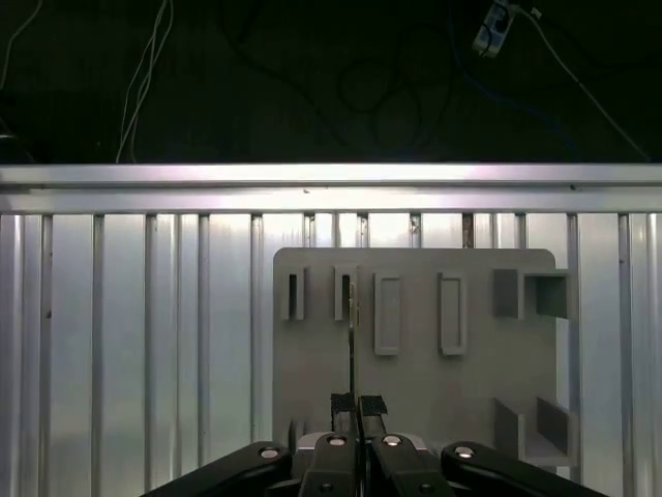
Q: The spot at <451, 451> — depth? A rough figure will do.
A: Approximately 11 cm
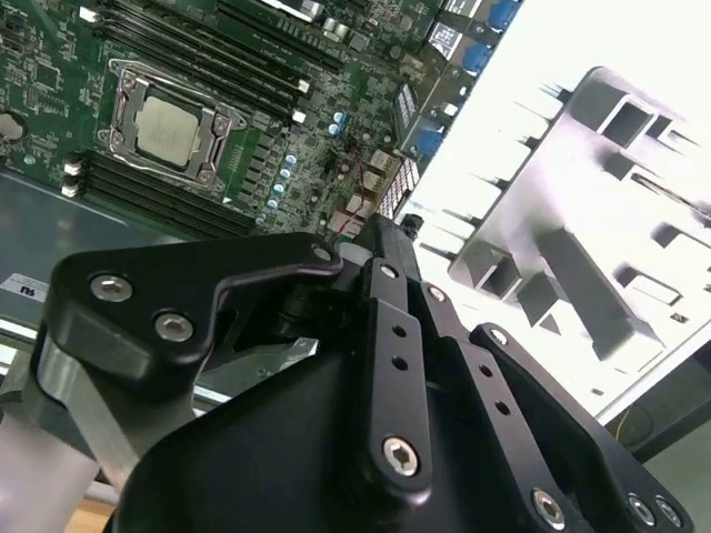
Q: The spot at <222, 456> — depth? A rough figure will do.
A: Approximately 6 cm
